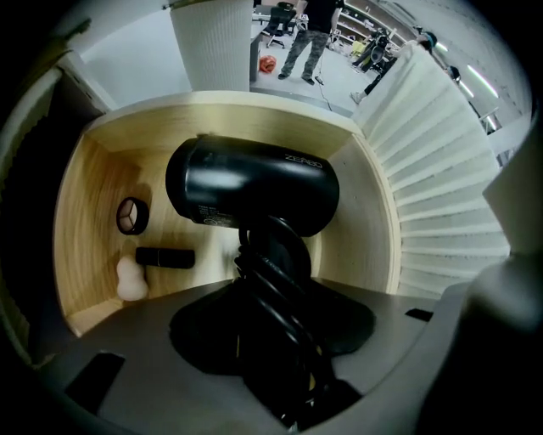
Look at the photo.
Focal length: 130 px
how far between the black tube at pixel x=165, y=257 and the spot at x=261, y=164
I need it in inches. 5.6
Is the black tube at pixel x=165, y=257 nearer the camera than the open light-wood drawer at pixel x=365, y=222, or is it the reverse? open light-wood drawer
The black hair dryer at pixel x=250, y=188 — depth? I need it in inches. 3.3
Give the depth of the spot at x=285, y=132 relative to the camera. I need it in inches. 3.4
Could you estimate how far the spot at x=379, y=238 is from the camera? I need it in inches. 3.1
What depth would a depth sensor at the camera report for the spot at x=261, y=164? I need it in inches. 3.2
